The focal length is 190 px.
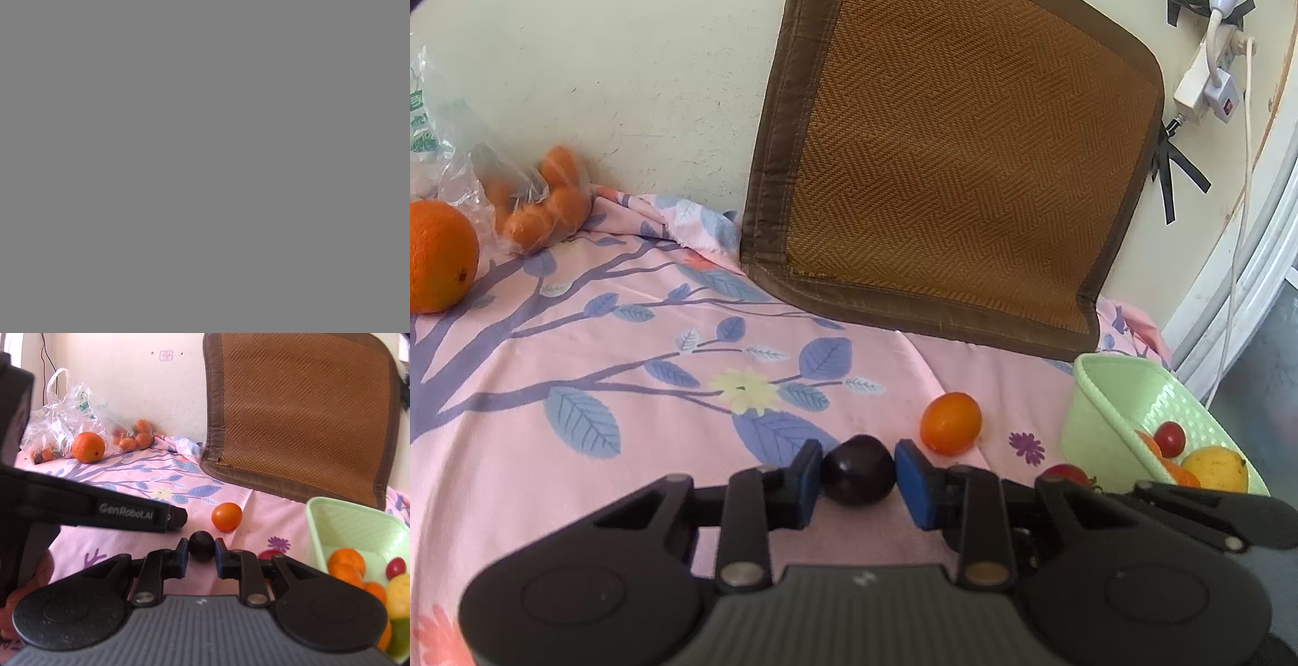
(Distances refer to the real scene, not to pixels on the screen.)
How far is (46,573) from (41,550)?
0.022 metres

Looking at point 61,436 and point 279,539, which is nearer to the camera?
point 279,539

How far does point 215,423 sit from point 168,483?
168 millimetres

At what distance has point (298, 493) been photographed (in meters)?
0.269

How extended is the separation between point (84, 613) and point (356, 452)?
1.289 ft

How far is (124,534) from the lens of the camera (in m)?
0.183

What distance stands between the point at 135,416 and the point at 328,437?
42.8 cm

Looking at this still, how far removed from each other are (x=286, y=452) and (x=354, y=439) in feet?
0.449

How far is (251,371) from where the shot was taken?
0.277 meters

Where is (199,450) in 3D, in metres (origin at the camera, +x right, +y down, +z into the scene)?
(0.000, -0.094, 0.372)

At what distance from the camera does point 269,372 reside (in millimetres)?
263

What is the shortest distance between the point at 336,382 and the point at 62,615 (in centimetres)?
39.4

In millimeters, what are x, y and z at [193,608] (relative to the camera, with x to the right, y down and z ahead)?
(-2, 34, 52)

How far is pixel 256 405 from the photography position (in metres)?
0.302

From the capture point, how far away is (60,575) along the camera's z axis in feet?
0.425

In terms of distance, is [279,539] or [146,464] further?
[146,464]

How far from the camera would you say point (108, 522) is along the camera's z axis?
8.0 centimetres

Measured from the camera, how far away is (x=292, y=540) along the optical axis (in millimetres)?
187

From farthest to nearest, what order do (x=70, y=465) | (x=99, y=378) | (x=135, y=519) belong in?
(x=99, y=378)
(x=70, y=465)
(x=135, y=519)

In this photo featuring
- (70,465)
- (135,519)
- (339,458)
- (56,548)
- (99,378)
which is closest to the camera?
(135,519)

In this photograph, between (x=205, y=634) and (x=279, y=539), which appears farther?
(x=279, y=539)

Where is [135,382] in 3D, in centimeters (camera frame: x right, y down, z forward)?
(-15.3, -27.6, 38.3)

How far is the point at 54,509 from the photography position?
0.200 feet
